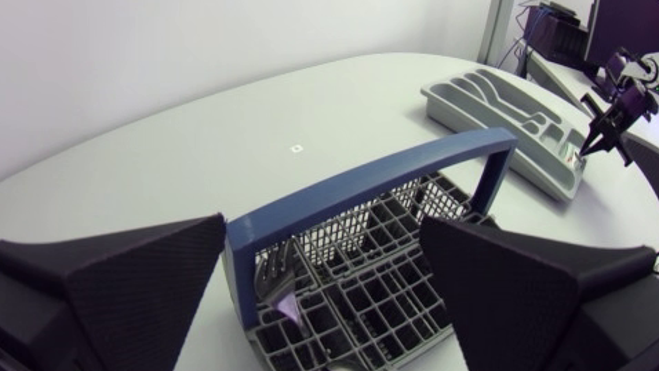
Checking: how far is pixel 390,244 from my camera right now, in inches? 9.3 in
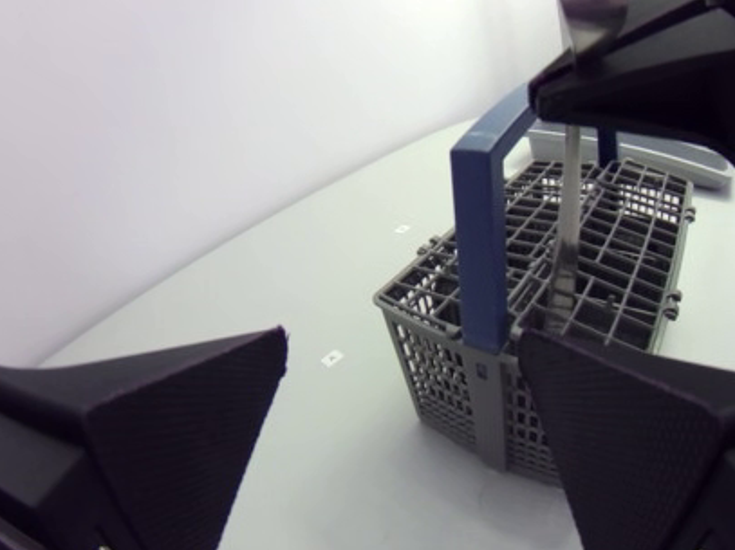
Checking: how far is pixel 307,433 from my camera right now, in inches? 12.0 in
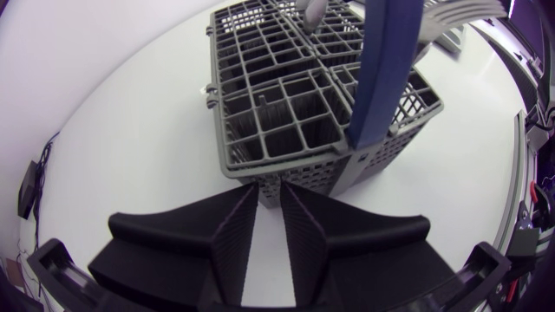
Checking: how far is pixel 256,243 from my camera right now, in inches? 7.1 in
